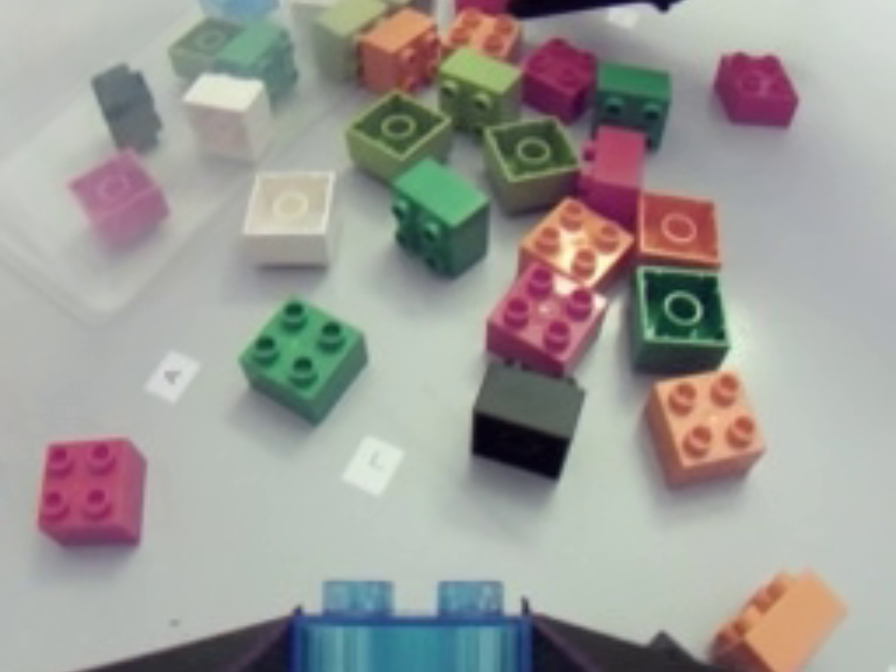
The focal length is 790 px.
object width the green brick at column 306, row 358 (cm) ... 3.5
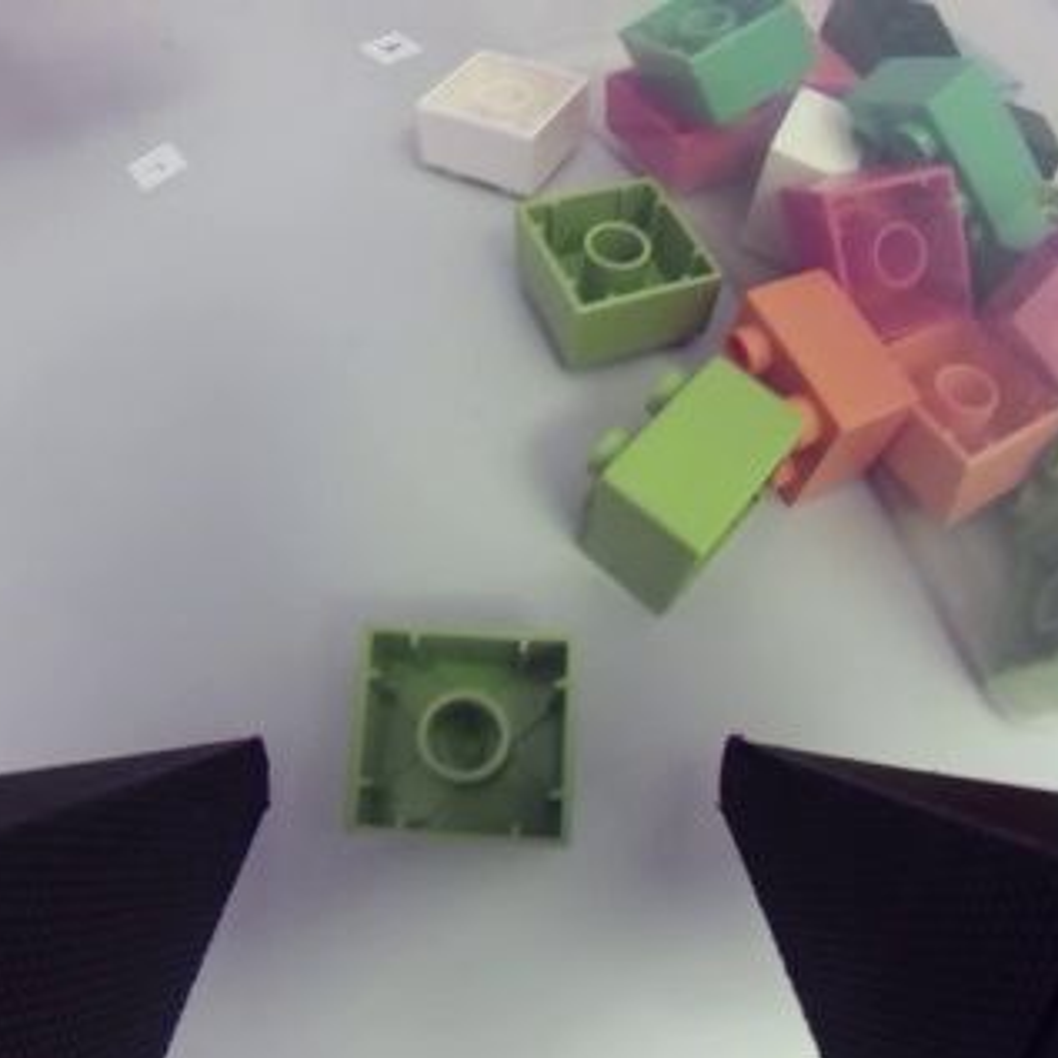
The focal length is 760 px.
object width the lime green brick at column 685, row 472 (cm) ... 2.4
